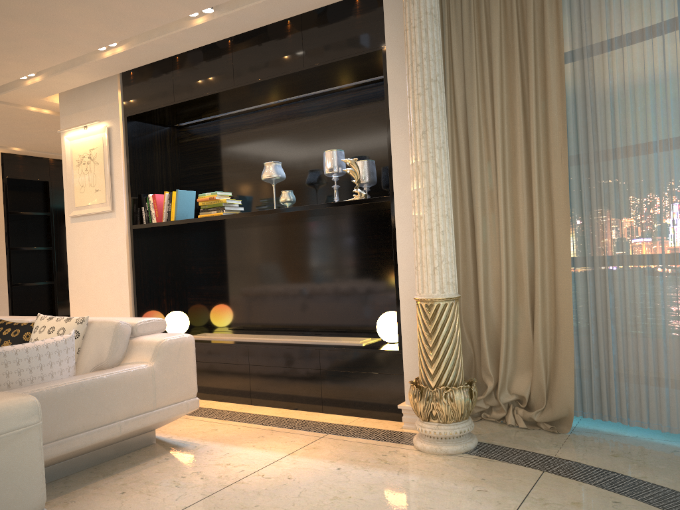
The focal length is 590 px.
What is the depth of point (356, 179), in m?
3.866
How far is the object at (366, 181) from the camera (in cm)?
415.6
